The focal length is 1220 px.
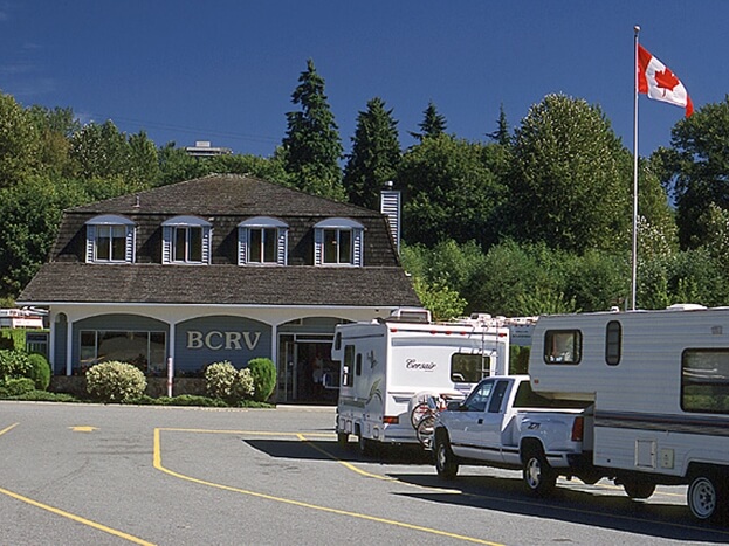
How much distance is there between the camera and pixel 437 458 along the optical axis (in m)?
21.1

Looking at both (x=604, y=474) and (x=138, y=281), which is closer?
(x=604, y=474)

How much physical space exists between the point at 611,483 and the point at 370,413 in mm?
5096

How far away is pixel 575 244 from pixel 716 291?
56.8ft

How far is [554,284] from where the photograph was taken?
64270 millimetres

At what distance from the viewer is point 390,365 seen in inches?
920

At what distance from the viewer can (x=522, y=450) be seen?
60.6ft

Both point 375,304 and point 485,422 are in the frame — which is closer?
point 485,422

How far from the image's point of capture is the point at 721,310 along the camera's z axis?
15200 millimetres

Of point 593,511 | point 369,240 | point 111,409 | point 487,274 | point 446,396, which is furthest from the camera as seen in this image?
point 487,274

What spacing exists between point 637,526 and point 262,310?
29.0 meters

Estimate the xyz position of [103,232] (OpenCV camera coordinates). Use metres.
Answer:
(-9.89, -1.55, 46.17)

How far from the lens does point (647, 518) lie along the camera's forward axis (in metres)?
16.2

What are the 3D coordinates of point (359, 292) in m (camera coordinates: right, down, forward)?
(-0.17, 0.71, 43.41)

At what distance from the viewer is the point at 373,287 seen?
43.9 m

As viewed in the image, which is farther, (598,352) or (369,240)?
(369,240)

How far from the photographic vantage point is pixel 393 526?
47.3 feet

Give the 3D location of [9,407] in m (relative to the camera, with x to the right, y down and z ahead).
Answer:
(-11.24, 4.27, 38.64)

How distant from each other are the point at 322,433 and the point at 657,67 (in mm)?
13044

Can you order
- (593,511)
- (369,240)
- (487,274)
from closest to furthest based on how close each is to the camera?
(593,511)
(369,240)
(487,274)

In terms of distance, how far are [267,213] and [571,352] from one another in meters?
29.7

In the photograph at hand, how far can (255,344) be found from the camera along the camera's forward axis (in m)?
44.6

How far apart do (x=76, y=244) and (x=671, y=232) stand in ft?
145
